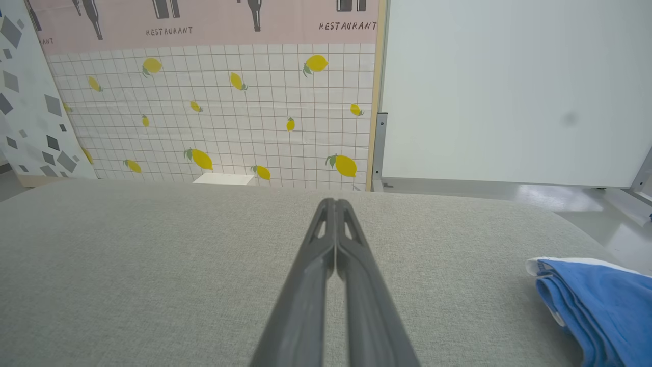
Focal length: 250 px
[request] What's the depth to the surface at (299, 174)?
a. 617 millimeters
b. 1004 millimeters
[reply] b. 1004 millimeters
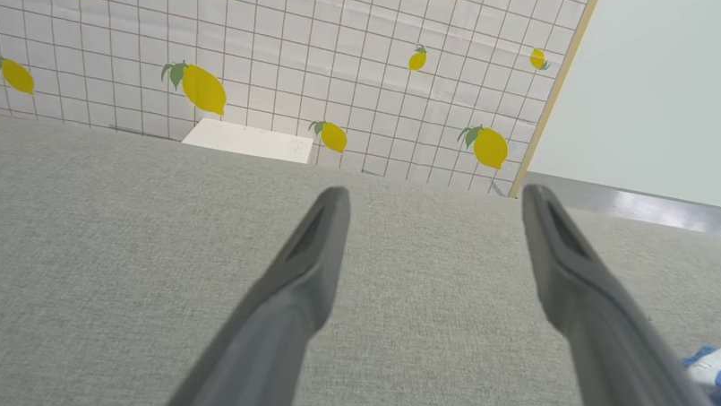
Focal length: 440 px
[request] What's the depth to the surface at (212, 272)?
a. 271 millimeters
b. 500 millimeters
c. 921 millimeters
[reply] a. 271 millimeters
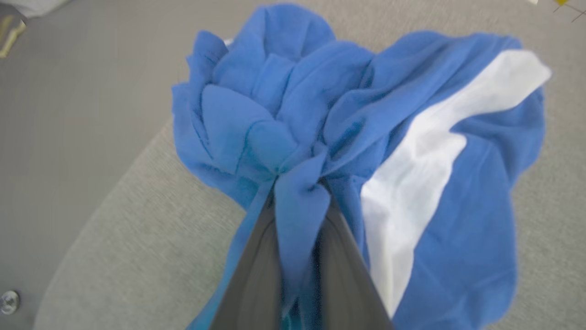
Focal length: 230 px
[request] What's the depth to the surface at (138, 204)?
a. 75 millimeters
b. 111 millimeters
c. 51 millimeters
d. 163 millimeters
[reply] d. 163 millimeters
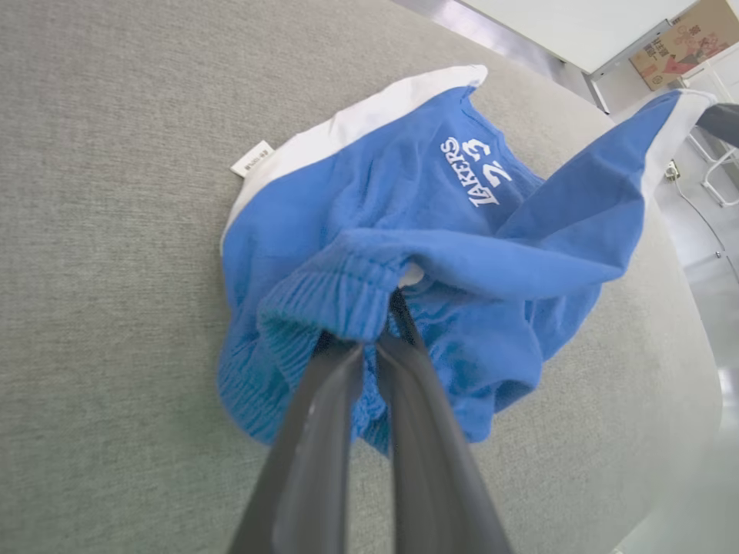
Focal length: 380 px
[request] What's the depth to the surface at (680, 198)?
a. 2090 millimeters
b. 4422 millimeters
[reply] a. 2090 millimeters
